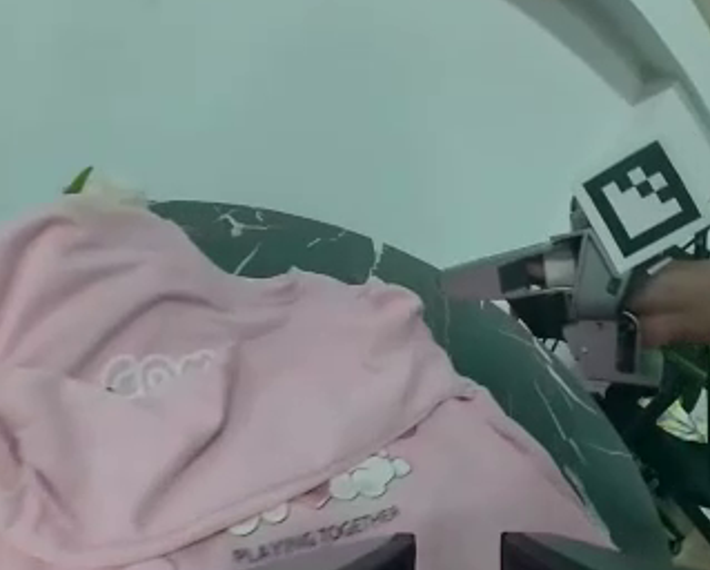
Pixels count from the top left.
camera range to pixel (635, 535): 155 millimeters.
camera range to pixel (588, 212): 167 millimeters.
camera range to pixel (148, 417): 185 millimeters.
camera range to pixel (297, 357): 273 millimeters.
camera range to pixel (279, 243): 487 millimeters.
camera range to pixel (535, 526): 149 millimeters.
